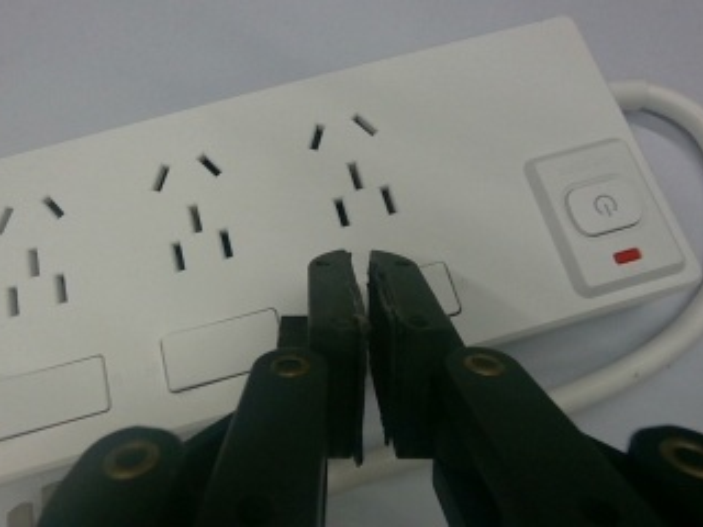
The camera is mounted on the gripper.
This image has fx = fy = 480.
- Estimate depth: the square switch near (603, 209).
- Around 0.128 m.
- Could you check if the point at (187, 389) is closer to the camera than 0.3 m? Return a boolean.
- True
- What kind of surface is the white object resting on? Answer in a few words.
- A plain, pale grey surface
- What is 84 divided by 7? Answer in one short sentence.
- 84 divided by 7 is 12.
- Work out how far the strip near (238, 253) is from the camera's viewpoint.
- Around 0.123 m.
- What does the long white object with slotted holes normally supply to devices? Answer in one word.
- Electricity
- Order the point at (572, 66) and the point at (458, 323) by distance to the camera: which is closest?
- The point at (458, 323).
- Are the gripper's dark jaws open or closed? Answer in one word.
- Closed
